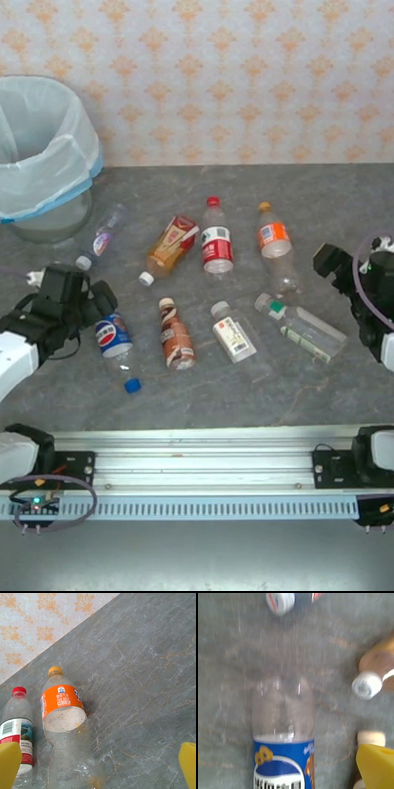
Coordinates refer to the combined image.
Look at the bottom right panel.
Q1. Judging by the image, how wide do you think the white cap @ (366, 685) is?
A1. 3.6 cm

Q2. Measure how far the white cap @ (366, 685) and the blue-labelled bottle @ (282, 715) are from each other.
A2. 10.9 cm

